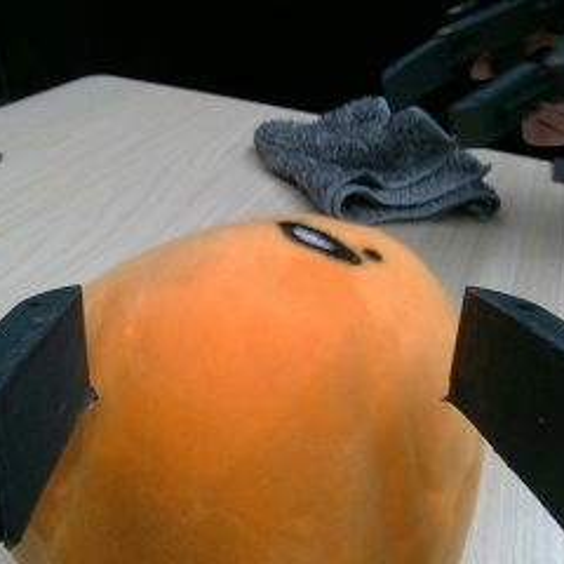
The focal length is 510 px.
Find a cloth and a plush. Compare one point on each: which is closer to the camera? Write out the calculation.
Cloth: pixel (372, 165), depth ≈ 37.8 cm
Plush: pixel (257, 388), depth ≈ 10.5 cm
Comparison: 10.5 < 37.8
Answer: plush
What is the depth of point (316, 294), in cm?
12.1
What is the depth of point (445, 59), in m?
0.274
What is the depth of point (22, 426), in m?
0.069
